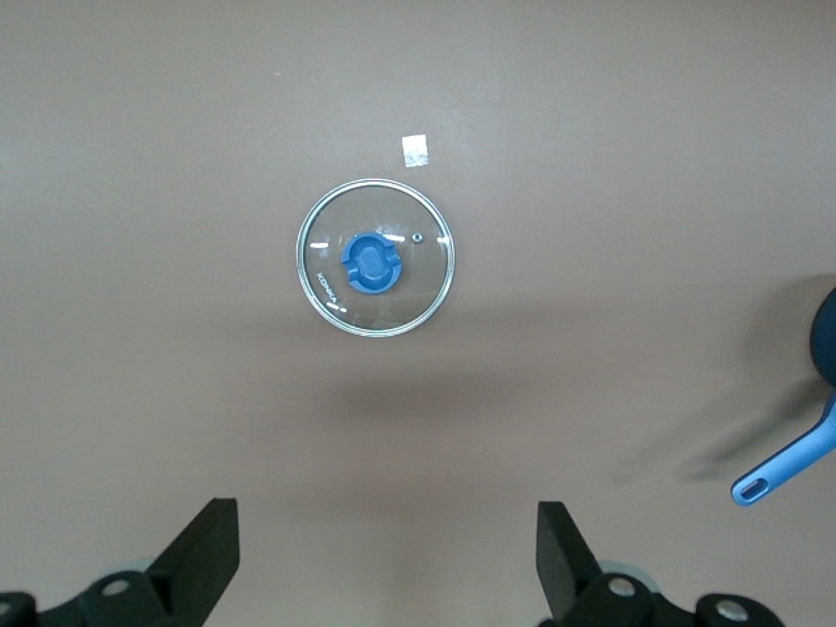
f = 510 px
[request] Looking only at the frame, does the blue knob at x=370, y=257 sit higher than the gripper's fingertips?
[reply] yes
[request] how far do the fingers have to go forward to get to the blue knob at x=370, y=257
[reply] 34.7 centimeters
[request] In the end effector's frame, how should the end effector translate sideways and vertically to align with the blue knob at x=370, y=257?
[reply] 4.1 centimeters left, 9.3 centimeters up
